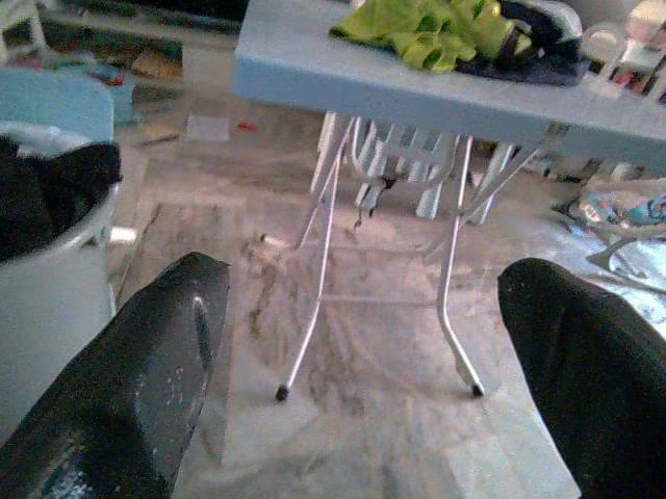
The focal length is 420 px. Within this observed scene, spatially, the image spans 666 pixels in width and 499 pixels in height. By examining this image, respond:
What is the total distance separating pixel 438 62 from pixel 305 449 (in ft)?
2.56

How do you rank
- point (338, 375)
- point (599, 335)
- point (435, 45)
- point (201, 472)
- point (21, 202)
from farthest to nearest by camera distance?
point (338, 375), point (201, 472), point (435, 45), point (21, 202), point (599, 335)

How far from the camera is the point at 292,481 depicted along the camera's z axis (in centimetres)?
84.2

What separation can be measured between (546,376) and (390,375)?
104.2 cm

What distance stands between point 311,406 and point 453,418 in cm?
34.1

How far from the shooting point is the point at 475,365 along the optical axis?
1.15 metres

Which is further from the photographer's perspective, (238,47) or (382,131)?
(382,131)

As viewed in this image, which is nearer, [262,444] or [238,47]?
[238,47]

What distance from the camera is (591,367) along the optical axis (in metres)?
0.07

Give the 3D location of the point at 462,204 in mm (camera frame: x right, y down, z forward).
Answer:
(318, -100, 1045)

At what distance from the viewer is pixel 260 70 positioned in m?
0.41

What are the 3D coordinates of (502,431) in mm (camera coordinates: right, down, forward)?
(402, 447, 1007)

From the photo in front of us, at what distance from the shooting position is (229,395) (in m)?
0.95

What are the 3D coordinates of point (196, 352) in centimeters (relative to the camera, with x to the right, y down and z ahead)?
(-2.5, 2.0, 7.7)

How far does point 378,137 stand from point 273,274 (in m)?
0.53

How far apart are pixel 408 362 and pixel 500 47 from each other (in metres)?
0.79

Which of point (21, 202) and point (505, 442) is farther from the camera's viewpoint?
point (505, 442)

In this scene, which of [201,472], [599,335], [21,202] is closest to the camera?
[599,335]

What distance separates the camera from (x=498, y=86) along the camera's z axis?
1.716 ft

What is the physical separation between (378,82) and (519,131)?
172mm

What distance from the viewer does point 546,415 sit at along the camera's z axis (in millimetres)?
85

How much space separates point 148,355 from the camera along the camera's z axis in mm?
63

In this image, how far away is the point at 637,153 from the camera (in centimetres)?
50.8
